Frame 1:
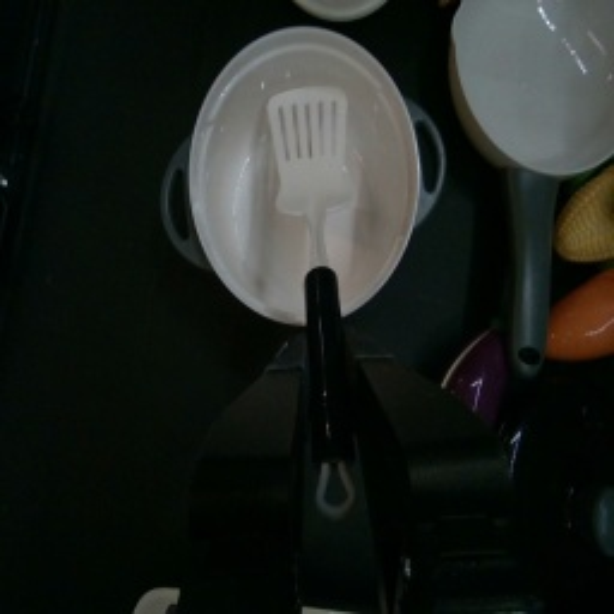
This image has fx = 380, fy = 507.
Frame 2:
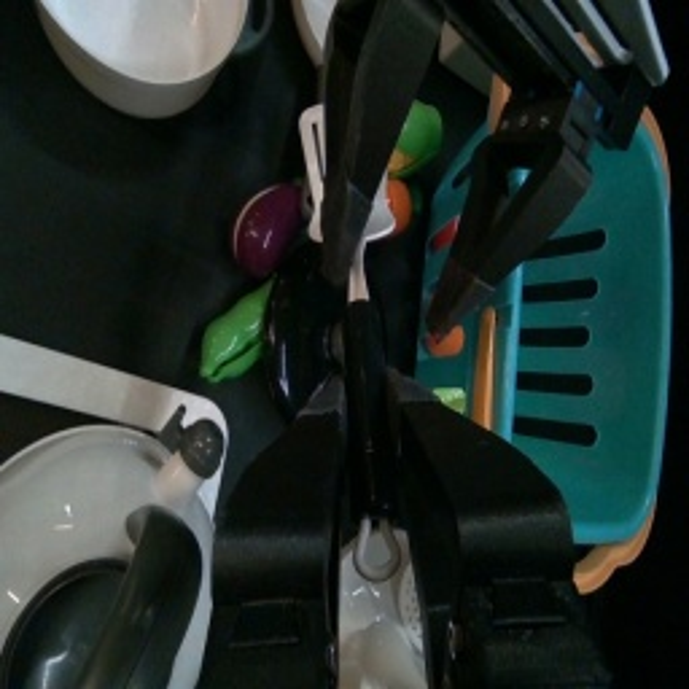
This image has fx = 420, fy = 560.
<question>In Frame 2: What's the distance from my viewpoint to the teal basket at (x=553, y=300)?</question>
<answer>40.3 centimetres</answer>
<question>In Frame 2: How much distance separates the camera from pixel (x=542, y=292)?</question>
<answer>41.3 centimetres</answer>
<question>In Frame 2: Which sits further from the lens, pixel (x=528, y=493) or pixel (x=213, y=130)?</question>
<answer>pixel (x=213, y=130)</answer>
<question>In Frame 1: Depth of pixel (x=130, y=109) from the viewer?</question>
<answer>24.3 centimetres</answer>
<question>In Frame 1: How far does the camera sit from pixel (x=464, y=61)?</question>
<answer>22.8 centimetres</answer>
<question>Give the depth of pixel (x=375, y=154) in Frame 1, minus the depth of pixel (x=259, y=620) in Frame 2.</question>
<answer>14.3 centimetres</answer>
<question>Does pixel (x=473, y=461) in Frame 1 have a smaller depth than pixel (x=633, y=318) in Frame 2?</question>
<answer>yes</answer>
